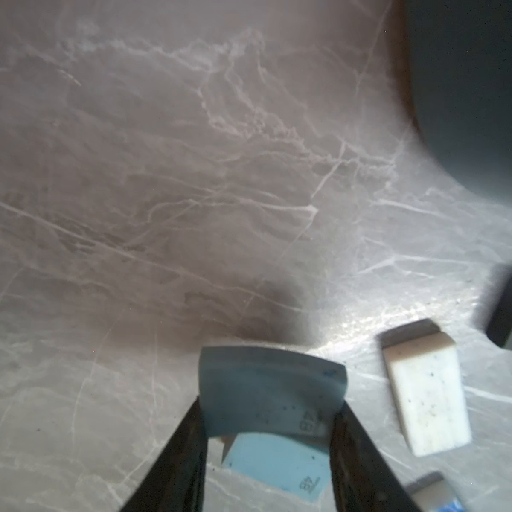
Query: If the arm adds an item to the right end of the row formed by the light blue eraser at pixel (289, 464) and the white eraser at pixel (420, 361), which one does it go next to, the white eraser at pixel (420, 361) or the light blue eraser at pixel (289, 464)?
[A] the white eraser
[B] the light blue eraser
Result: A
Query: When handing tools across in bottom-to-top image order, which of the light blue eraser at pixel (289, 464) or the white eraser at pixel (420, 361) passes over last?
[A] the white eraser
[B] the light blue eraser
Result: A
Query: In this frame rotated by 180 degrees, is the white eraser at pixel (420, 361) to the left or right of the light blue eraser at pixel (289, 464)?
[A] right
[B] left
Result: B
